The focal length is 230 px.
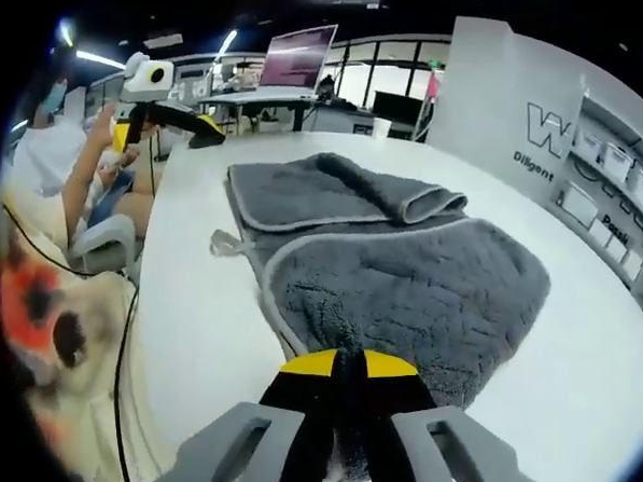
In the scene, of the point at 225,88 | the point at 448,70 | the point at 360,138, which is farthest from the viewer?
the point at 225,88

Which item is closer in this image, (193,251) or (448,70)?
(193,251)

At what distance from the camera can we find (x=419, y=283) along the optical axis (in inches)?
6.96

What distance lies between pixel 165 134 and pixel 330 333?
3.819 meters

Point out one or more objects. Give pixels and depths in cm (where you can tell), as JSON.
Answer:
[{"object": "screen", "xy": [297, 56], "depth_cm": 54.6}, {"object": "small loop tag", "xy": [224, 244], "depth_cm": 20.4}, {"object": "chair", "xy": [98, 243]}]

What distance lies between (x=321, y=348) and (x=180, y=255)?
0.152 meters

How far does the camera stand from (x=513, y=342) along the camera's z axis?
0.408 ft

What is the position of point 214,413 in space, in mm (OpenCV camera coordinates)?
(-61, 92, 87)

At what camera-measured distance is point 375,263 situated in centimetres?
19.3

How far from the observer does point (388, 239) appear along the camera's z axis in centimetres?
21.7

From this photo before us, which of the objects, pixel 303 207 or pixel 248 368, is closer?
pixel 248 368

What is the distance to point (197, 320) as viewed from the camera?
0.440 feet

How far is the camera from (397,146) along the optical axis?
0.783 meters

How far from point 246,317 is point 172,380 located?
0.226 ft

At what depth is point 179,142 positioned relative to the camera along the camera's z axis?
0.537m

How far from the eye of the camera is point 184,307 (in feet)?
0.460

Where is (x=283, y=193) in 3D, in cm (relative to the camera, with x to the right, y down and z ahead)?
(-4.7, -5.9, 27.7)

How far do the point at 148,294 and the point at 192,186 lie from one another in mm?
212
